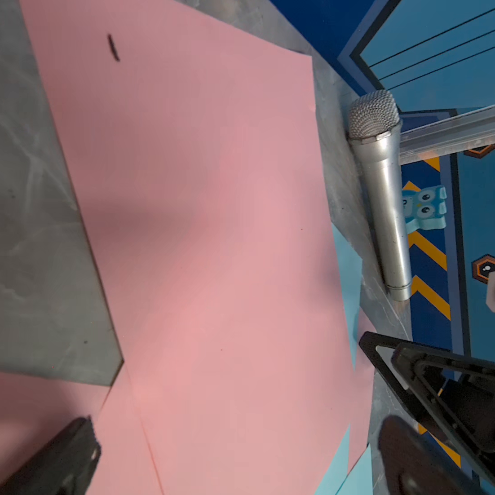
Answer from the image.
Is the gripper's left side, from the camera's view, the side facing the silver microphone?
no
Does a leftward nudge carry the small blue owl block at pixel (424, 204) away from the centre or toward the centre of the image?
toward the centre
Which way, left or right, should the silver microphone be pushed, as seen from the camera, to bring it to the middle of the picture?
left
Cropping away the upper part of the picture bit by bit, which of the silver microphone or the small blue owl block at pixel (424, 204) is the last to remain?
the small blue owl block
